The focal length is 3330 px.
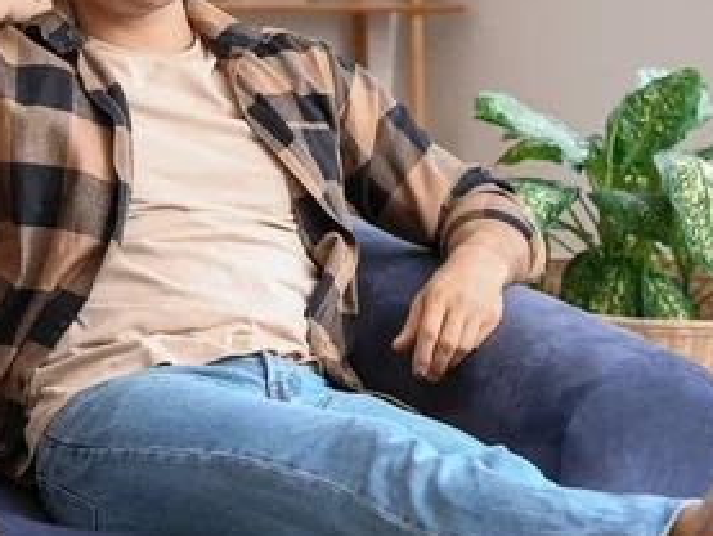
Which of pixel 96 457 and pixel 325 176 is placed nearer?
pixel 96 457

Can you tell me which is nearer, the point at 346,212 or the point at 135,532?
the point at 135,532

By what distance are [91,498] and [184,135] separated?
0.61 metres

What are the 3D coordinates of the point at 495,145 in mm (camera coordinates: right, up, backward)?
(288, 254, -6892)

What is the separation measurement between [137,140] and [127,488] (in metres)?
0.58

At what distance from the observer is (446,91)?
23.6 feet

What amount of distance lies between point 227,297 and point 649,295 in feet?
3.58

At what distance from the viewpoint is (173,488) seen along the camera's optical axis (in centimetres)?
318

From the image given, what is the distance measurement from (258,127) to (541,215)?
31.5 inches

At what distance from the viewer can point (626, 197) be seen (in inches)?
176

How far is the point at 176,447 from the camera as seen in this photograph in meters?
3.18

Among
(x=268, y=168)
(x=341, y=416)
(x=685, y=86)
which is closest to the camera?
(x=341, y=416)

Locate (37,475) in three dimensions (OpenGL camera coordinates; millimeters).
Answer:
(-332, -216, -3467)

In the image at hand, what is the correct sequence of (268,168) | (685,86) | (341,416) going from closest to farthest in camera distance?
(341,416)
(268,168)
(685,86)

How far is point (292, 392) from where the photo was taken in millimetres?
3484

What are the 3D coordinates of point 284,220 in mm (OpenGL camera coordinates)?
(-82, 54, -3792)

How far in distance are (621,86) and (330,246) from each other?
2462 mm

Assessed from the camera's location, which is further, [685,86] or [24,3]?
[685,86]

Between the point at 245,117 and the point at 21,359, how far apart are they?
1.46 feet

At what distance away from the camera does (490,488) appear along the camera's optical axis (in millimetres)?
2856

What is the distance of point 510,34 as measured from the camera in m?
6.80

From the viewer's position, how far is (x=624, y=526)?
8.98ft

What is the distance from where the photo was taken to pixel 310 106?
388 cm
